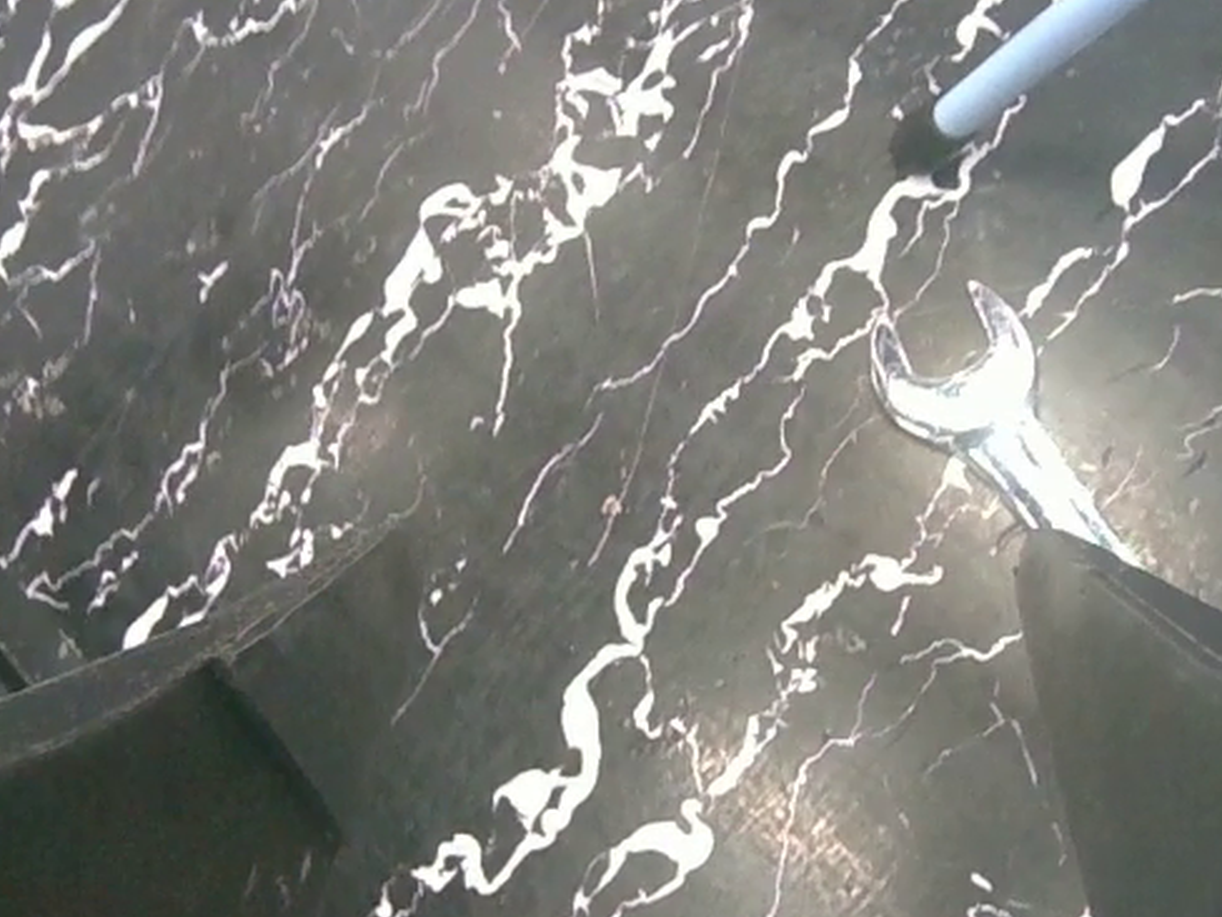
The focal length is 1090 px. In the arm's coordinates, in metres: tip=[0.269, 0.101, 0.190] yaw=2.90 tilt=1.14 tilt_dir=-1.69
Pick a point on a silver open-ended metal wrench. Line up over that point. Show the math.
Silver open-ended metal wrench: at (967, 412)
Going straight down, the gripper lands at: (875, 619)
Offset right in the picture ≈ 0.030 m
Offset up in the picture ≈ 0.058 m
Picture right, in the arm's axes = (cos(yaw), sin(yaw)) = (cos(2.90), sin(2.90)) = (-0.971, 0.239)
Picture up, in the arm's axes = (-sin(yaw), cos(yaw)) = (-0.239, -0.971)
Move = offset right × picture right + offset up × picture up = 0.030 × (-0.971, 0.239) + 0.058 × (-0.239, -0.971) = (-0.043, -0.049) m
Goal = tip + move = (0.269, 0.101) + (-0.043, -0.049) = (0.226, 0.052) m
Distance to move = √((-0.043)² + (-0.049)²) = 0.065 m
Lined up before the move (within 0.02 m)? 0.065 ≥ 0.02, so no
